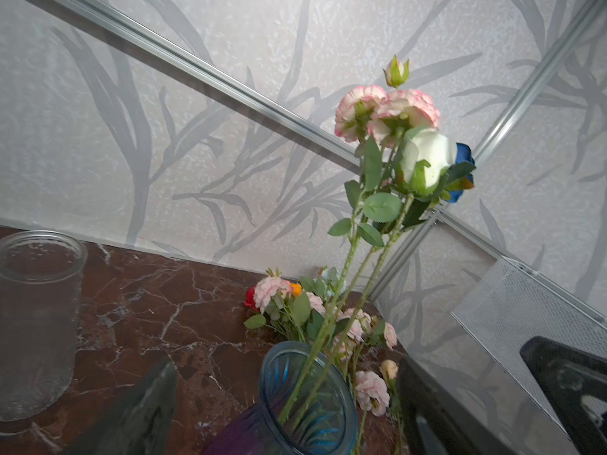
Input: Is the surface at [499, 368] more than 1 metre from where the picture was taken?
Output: no
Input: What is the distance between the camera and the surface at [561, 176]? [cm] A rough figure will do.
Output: 66 centimetres
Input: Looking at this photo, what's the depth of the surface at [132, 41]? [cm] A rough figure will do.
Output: 39 centimetres
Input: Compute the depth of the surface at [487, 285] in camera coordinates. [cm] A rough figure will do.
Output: 64 centimetres
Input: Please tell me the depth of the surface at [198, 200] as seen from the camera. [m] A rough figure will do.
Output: 0.59 metres
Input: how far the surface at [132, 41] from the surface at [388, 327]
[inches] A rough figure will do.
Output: 32 inches
